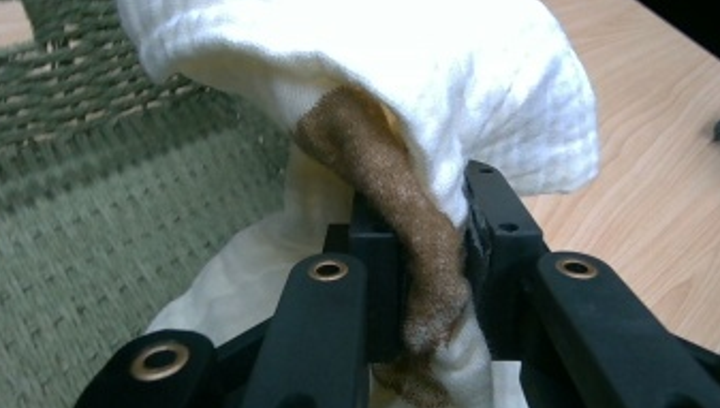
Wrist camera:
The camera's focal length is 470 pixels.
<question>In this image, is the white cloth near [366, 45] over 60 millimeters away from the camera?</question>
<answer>Yes.</answer>
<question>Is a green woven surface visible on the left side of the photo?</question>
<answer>Yes, a green woven surface is visible on the left side.</answer>
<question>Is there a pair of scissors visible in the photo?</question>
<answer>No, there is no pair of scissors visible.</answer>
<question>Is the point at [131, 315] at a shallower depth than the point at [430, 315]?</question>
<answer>No.</answer>
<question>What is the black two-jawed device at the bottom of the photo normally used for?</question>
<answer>Gripping and holding objects</answer>
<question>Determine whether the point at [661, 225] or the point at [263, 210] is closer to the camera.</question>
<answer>point at [263, 210]</answer>
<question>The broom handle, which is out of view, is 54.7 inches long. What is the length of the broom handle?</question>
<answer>54.7 inches</answer>
